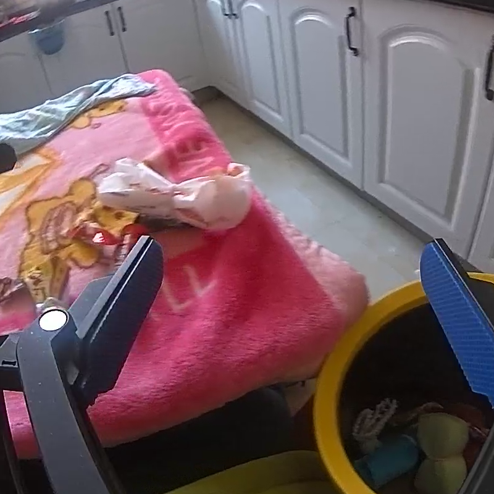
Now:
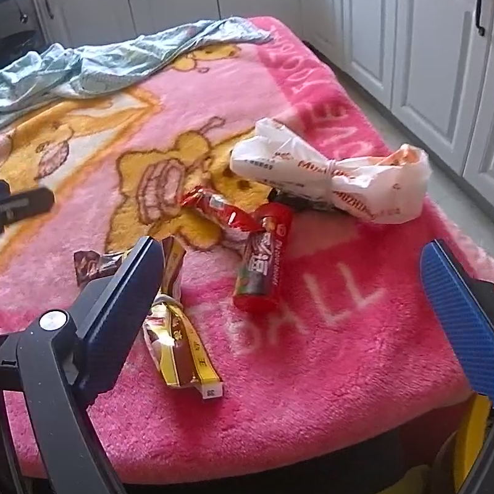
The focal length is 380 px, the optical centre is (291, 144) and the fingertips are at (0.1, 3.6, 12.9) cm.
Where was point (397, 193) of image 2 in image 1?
[218, 202]
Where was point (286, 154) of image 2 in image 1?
[137, 184]
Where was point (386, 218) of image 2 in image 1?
[219, 225]
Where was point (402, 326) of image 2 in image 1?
[229, 307]
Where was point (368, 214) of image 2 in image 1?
[204, 223]
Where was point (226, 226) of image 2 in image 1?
[101, 247]
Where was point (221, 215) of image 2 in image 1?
[93, 238]
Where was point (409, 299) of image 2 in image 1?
[234, 285]
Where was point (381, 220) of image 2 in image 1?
[217, 227]
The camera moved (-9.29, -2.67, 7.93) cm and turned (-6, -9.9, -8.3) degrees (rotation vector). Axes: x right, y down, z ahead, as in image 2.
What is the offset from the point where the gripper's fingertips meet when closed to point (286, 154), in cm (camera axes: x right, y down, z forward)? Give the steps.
In image 1: (137, 184)
Lens distortion: too large to triangulate
Depth: about 32.3 cm
Right of the camera = (x - centre x) * depth / focal length = (286 - 291) * 32.3 / 380 = -0.4 cm
Down from the camera = (y - centre y) * depth / focal length = (154 - 144) * 32.3 / 380 = 0.8 cm
From the fingertips = (right, down, depth) - fingertips = (-0.4, 0.8, 32.3) - (0.1, 3.6, 12.9) = (-0.5, -2.8, 19.4) cm
Would closing now pinch that exact spot? no
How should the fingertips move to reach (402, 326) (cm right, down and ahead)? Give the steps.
In image 1: (229, 307)
Lens distortion: too large to triangulate
Depth: about 23.1 cm
Right of the camera: about 7.6 cm
Down from the camera: about 12.5 cm
From the fingertips = (right, down, depth) - fingertips = (7.6, 12.5, 23.1) - (0.1, 3.6, 12.9) = (7.5, 8.9, 10.2) cm
Would closing now pinch that exact spot? no
